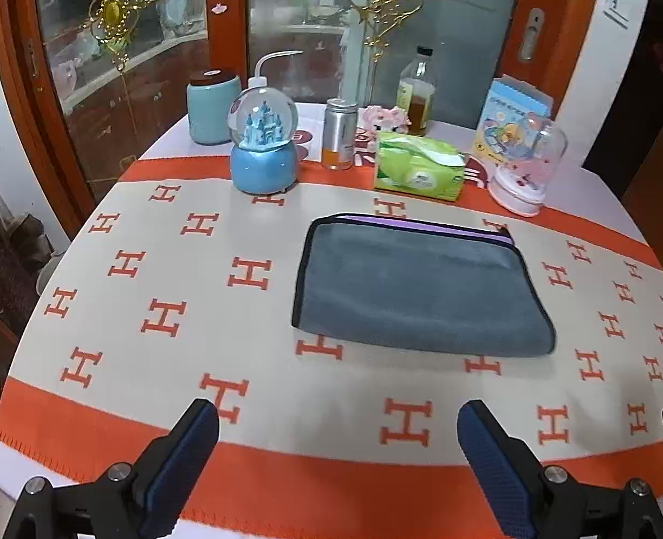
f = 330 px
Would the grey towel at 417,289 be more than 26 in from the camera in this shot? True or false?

false

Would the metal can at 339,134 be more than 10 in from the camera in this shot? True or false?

true

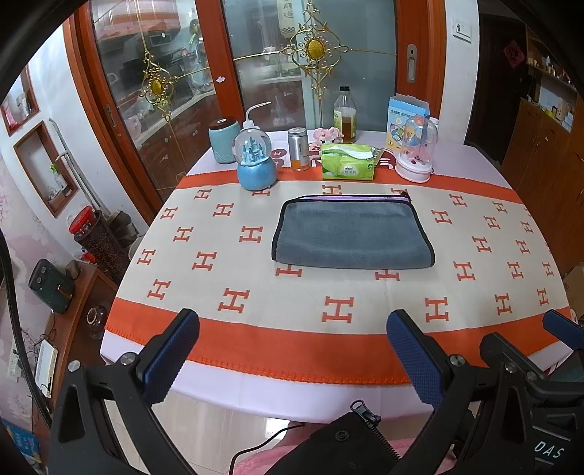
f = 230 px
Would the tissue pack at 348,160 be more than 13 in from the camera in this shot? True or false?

true

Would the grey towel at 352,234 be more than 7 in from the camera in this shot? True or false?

true

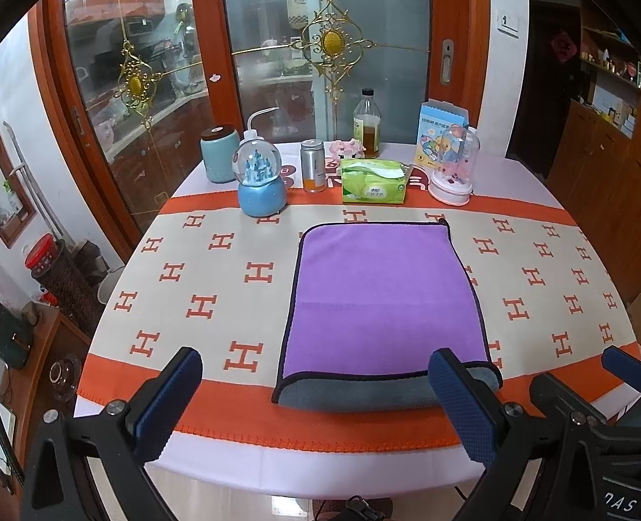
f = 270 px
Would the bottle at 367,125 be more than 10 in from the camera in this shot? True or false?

true

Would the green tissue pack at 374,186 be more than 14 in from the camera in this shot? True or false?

true

